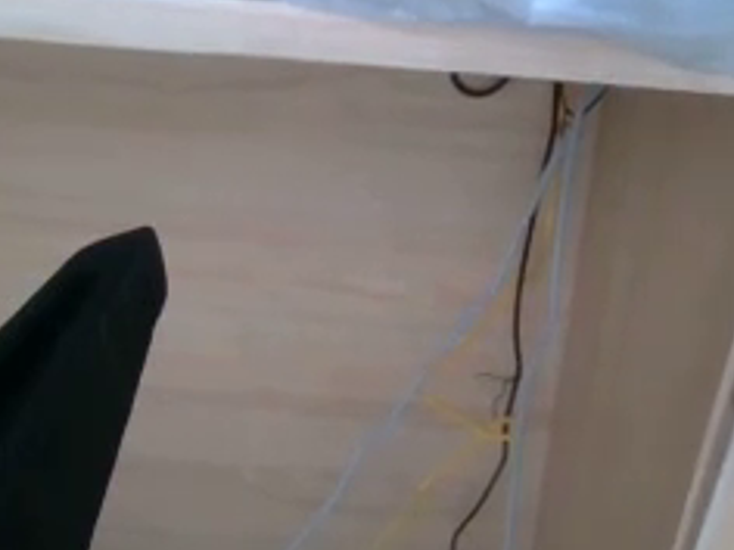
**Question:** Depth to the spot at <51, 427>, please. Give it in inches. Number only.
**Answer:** 3.9

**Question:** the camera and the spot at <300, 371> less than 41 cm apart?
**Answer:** nope

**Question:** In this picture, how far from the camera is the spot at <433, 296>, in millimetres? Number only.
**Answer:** 930

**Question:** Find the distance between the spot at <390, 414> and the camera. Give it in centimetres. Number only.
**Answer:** 103.2

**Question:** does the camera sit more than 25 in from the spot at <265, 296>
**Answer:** yep

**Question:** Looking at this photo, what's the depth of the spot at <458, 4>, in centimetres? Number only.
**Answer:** 23.1

